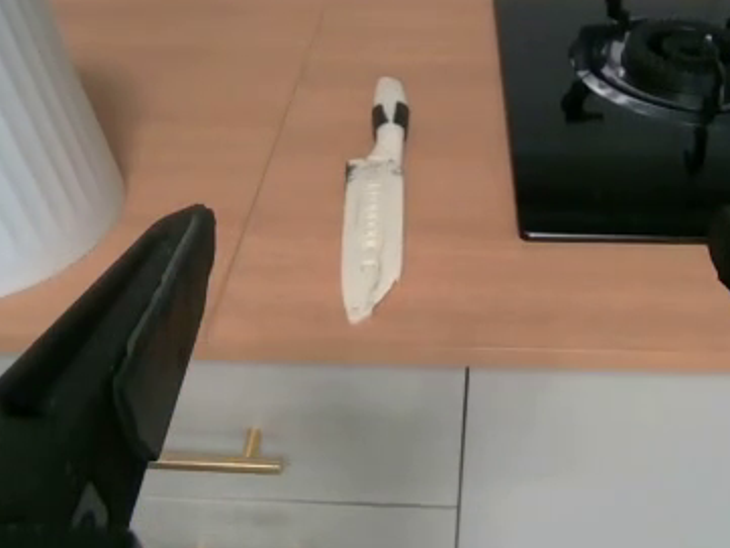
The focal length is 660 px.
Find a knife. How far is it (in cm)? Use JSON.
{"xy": [373, 174], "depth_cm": 47.5}
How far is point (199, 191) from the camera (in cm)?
48.4
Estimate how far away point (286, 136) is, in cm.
53.4
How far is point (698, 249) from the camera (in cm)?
43.6
